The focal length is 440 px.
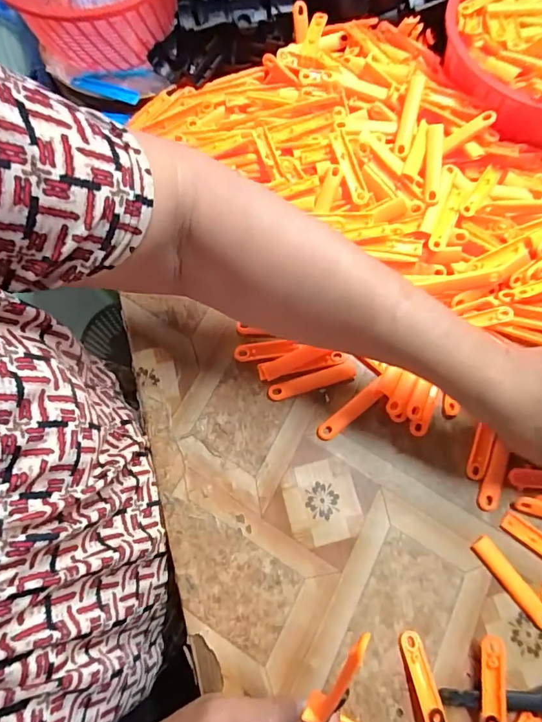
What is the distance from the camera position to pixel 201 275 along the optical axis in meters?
0.289

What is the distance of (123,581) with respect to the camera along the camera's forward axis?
283 millimetres

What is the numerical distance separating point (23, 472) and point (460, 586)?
0.303 m

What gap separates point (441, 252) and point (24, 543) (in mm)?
373

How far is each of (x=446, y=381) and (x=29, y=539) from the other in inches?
9.85

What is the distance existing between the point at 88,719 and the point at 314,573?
0.547 feet

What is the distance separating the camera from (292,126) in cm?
43.8

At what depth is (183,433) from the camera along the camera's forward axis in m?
0.353

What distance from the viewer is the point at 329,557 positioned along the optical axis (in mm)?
319

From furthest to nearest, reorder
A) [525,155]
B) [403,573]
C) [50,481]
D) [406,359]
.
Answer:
[525,155]
[403,573]
[406,359]
[50,481]

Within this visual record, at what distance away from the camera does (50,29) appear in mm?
436

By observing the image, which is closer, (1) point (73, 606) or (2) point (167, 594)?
(1) point (73, 606)

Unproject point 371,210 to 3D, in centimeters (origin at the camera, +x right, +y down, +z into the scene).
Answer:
(9.0, -13.0, 40.1)

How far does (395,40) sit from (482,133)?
0.471 feet

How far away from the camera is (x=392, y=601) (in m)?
0.309

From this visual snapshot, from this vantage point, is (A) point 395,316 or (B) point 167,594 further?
(B) point 167,594

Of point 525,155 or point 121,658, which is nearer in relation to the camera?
point 121,658

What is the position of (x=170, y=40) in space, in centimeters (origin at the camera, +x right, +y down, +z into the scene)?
(-10.3, -32.6, 48.5)

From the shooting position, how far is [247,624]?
0.995ft

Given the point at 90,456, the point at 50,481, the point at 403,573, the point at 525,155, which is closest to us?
the point at 50,481

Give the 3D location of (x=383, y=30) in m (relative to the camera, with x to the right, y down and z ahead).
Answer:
(0.114, -0.330, 0.472)

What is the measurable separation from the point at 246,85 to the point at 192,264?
0.288 meters

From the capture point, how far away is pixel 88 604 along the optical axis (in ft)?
0.814
